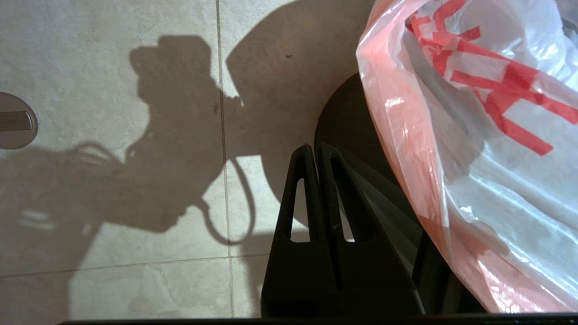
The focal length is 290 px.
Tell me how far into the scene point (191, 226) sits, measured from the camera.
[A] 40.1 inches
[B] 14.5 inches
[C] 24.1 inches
[B]
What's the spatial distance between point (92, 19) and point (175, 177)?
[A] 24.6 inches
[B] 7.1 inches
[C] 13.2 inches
[B]
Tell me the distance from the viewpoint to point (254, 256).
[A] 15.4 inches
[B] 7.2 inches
[A]
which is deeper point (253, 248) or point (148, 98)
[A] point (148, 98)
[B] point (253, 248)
[B]
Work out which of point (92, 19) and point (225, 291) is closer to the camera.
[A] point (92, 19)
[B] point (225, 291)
[A]
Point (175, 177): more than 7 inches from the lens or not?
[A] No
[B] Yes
[B]
